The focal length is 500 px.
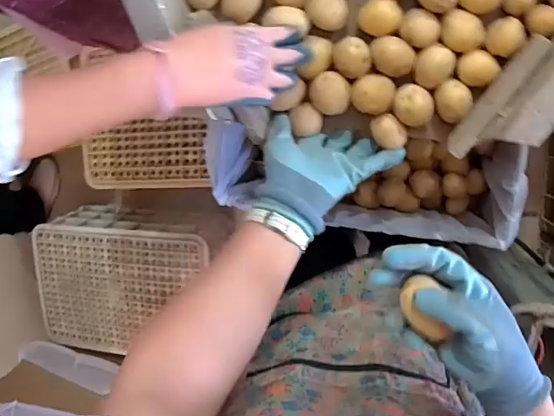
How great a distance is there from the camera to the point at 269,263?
460 millimetres

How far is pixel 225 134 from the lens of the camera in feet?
2.295

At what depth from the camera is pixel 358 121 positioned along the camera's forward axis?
0.588 metres

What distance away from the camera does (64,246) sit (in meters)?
1.235

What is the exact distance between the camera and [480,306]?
0.353 m

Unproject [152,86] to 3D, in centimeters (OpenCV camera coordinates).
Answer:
(-10.6, -10.1, 40.3)

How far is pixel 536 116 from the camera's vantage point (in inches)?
16.75

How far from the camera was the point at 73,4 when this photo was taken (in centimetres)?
53.9

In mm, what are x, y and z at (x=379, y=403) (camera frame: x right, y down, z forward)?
(90, 177, 421)

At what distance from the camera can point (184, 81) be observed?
421 millimetres

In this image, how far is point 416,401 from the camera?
0.447m

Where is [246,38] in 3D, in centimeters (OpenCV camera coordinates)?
(-3.1, -15.5, 44.0)
